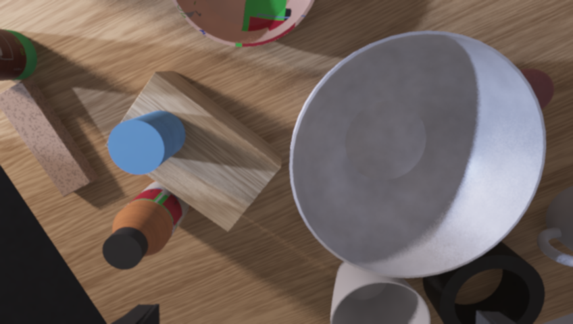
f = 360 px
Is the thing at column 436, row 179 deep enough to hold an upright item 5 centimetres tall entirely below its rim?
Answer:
Yes.
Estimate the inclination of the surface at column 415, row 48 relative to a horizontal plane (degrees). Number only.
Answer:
64
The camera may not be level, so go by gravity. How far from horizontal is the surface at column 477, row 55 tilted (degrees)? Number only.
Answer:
81
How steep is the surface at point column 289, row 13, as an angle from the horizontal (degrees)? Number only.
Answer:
49
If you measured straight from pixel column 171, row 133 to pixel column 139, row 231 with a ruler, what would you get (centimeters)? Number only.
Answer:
8
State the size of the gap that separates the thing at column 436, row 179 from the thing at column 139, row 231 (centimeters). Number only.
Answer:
11
